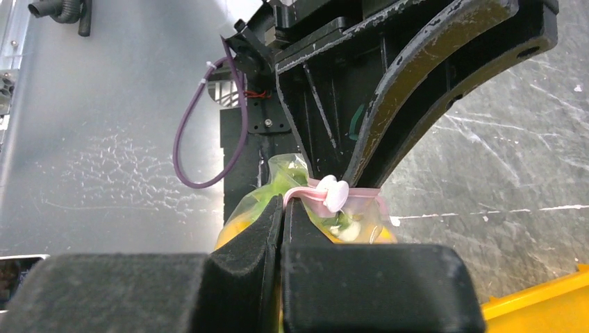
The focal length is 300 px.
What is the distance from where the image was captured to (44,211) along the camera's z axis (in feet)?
1.538

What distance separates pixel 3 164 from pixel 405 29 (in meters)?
0.661

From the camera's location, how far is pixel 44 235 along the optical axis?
45.9 centimetres

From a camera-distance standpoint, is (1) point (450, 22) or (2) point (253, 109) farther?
(2) point (253, 109)

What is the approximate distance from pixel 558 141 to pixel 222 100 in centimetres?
51.7

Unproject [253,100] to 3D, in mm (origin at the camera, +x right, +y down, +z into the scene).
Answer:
(-73, -103, 480)

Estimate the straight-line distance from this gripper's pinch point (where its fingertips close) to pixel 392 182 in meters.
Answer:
0.327

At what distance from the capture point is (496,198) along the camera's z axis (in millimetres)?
427

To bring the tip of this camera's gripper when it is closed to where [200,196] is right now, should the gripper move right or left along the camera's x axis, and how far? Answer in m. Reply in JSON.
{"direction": "left", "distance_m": 0.145}

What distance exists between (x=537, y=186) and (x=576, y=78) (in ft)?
0.635

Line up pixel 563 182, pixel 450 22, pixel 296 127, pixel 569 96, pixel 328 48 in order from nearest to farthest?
pixel 450 22
pixel 328 48
pixel 296 127
pixel 563 182
pixel 569 96

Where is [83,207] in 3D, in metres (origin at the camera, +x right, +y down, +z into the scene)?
(-0.338, 0.067, 0.465)

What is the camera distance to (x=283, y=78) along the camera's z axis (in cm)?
15.2

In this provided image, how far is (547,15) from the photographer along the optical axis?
11.0 cm

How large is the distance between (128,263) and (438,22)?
0.101 metres

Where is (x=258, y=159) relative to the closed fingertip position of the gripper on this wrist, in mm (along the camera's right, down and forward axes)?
(-57, -28, 313)

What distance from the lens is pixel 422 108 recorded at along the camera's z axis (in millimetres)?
140

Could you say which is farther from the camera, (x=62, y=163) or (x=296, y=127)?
(x=62, y=163)

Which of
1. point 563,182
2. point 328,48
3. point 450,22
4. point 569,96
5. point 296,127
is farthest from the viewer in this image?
point 569,96

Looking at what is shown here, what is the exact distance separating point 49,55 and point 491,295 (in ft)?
2.689

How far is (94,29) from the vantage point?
21.74 inches

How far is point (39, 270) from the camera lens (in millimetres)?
33

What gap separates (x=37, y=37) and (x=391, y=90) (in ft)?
2.368

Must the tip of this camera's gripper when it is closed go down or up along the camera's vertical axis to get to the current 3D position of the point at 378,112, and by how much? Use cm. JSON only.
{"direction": "up", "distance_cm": 4.0}

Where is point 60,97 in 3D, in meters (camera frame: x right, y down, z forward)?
(-0.420, -0.118, 0.521)

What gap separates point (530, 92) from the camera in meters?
0.464

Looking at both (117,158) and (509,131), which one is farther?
(117,158)
